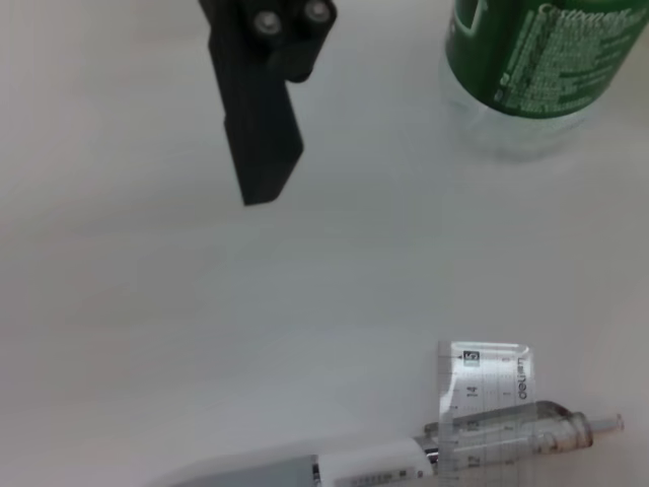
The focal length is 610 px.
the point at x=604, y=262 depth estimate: 21.5 centimeters.
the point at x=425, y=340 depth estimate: 20.5 centimeters.
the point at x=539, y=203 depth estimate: 22.4 centimeters.
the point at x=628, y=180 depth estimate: 22.8 centimeters.
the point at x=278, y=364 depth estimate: 20.2 centimeters.
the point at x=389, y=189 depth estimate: 22.7 centimeters.
